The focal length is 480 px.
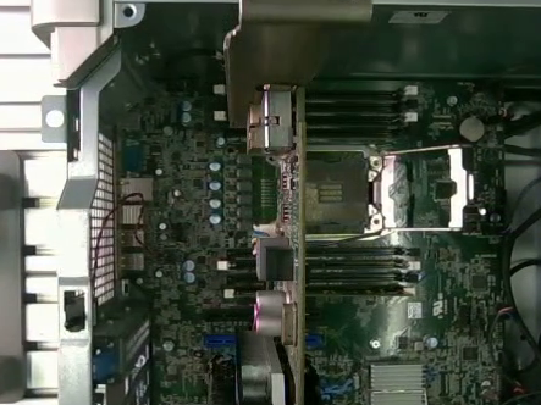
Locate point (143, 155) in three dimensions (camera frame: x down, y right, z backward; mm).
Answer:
(-37, -100, -375)

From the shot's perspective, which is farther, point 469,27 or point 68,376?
point 469,27

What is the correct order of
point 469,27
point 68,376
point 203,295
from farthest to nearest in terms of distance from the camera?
point 203,295
point 469,27
point 68,376

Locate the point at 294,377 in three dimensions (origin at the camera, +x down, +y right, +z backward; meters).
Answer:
(0.044, 0.006, -0.118)

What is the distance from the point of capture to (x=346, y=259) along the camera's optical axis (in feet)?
1.258

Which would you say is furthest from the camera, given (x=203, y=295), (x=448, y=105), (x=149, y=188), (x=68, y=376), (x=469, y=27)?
(x=448, y=105)

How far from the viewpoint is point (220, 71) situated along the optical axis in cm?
36.6

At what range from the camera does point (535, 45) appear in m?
0.323

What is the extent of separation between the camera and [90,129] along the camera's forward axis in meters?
0.242

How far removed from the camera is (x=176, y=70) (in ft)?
1.167

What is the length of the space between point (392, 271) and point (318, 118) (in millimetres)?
134

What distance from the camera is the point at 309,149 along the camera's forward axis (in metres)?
0.386

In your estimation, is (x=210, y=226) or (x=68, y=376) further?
(x=210, y=226)

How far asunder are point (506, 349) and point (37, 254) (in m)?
0.395

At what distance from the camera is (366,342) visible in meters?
0.382

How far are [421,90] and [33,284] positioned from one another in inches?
13.92

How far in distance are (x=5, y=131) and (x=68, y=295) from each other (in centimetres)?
23.1

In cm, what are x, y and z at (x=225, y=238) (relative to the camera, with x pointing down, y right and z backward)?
(2.9, -3.6, -37.8)

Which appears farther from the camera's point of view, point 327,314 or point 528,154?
point 528,154

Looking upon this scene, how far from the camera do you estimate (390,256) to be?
1.264ft

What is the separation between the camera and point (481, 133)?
0.393 meters

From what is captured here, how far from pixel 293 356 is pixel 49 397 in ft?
1.115

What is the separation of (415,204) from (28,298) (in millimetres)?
325
